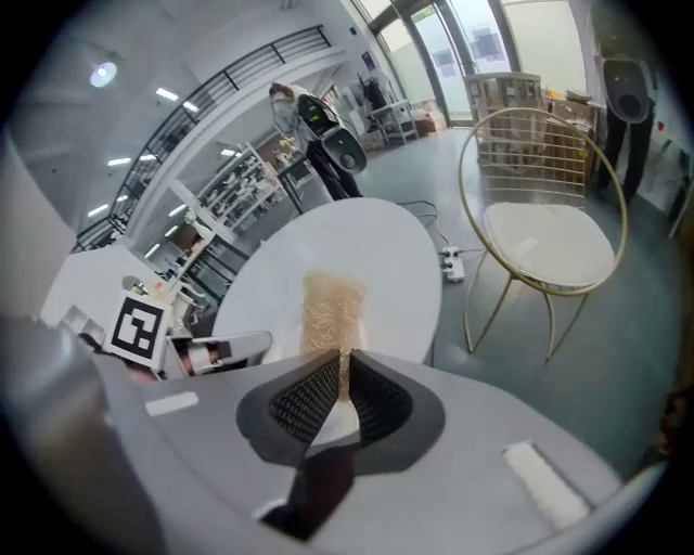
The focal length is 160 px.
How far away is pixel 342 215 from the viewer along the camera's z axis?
362 mm

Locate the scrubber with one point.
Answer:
(331,310)

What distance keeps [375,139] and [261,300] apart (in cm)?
407.9

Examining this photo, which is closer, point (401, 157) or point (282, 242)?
point (282, 242)

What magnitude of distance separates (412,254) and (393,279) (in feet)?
0.148

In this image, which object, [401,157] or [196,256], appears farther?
[401,157]

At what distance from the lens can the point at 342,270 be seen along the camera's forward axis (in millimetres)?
267

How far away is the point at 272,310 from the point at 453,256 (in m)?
0.952

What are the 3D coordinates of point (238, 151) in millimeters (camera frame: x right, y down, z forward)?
(-3137, -3481, 3579)

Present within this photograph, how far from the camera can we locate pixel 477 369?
0.512 m

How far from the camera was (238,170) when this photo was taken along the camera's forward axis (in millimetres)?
3415

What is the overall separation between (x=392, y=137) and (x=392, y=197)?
7.930 ft

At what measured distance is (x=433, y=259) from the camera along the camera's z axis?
0.633 ft

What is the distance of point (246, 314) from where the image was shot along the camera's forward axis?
1.064 feet

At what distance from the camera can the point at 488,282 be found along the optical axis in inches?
27.35

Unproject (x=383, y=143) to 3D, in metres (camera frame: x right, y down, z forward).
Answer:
(0.793, -2.776, 2.981)

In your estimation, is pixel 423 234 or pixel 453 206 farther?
pixel 453 206

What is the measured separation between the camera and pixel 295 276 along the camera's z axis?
31.7 centimetres
